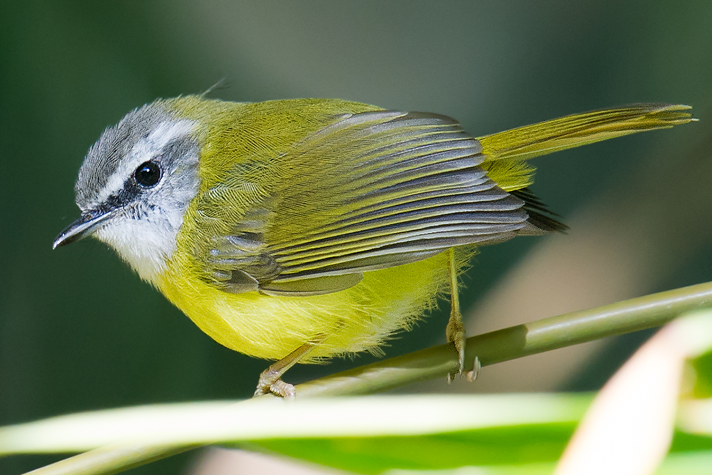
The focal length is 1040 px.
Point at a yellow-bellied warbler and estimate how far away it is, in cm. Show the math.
Location: (319, 211)
Edge pixels: (54, 241), (686, 121)
Apparent size = √((686 - 54)² + (241 - 121)²) = 643 px
Physical size ≈ 9.5 cm
Distance = focal length · physical size / apparent size = 1040 · 9.5 / 643 = 15.4 cm
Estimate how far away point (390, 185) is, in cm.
14.9
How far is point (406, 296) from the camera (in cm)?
15.6
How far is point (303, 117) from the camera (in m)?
0.164
